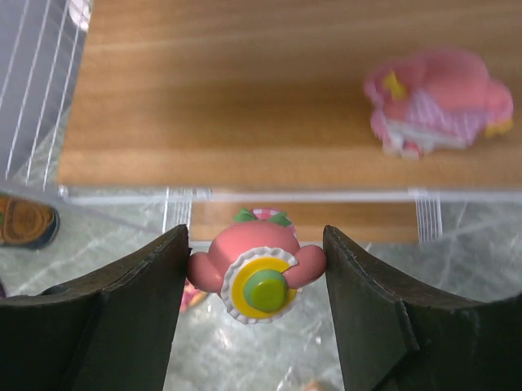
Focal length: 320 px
Any idea how wide the pink bear cake toy at x=435, y=98 is?
A. 4.1 centimeters B. 5.9 centimeters
A
How long is the pink bear cake toy at x=435, y=98 please?
A. 5.9 centimeters B. 8.3 centimeters
A
